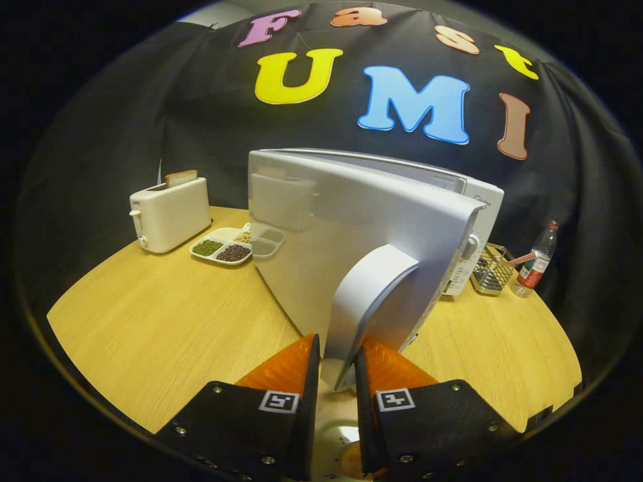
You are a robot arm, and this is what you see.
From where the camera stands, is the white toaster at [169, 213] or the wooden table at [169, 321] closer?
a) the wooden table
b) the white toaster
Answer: a)
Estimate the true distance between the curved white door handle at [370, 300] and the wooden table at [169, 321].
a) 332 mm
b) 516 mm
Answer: a)
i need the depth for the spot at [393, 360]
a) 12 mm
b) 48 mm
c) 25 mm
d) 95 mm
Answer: d)
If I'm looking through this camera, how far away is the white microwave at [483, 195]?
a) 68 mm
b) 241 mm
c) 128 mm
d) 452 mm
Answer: b)
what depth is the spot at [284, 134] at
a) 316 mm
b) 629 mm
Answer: b)
